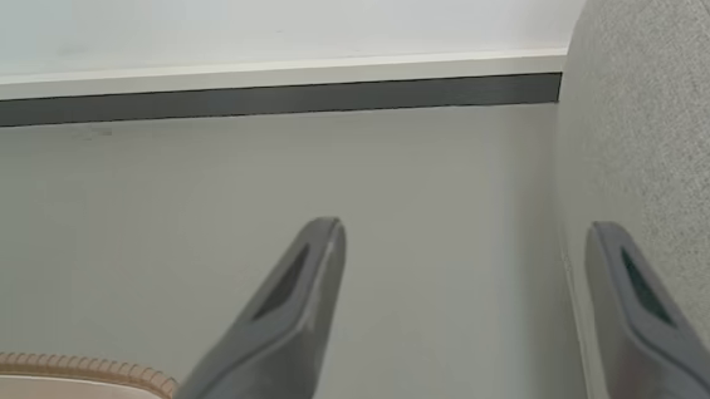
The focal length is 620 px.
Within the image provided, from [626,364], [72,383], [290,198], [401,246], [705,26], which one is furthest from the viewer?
[290,198]

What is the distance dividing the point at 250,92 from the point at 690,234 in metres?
0.621

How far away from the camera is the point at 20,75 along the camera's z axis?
31.19 inches

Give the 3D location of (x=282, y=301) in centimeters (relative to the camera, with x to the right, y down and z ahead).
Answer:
(-1.0, 1.5, 9.3)

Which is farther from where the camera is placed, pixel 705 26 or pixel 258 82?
pixel 258 82

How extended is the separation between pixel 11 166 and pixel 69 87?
115mm

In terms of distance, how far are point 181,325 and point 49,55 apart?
1.258ft

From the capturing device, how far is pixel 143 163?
2.472 ft

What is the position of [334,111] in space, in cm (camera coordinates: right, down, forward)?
(-2.4, -10.7, 75.8)

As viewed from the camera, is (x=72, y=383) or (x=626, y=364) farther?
(x=72, y=383)

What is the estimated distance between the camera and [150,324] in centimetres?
59.0

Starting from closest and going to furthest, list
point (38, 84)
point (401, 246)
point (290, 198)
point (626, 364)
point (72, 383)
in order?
point (626, 364) < point (72, 383) < point (401, 246) < point (290, 198) < point (38, 84)

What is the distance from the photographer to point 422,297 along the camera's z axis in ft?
1.811

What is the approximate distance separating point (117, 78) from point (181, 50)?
86mm

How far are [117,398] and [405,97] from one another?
1.506 ft

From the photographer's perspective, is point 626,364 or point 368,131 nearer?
point 626,364

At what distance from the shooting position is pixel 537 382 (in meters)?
0.475

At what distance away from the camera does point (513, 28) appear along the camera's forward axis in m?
0.648

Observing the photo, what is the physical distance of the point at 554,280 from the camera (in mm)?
537

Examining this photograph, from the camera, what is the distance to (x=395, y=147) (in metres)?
0.701

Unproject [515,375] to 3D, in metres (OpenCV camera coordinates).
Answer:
(0.128, 0.143, 0.482)

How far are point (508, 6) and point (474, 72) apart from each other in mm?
82

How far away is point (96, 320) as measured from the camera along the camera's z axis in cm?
60.4
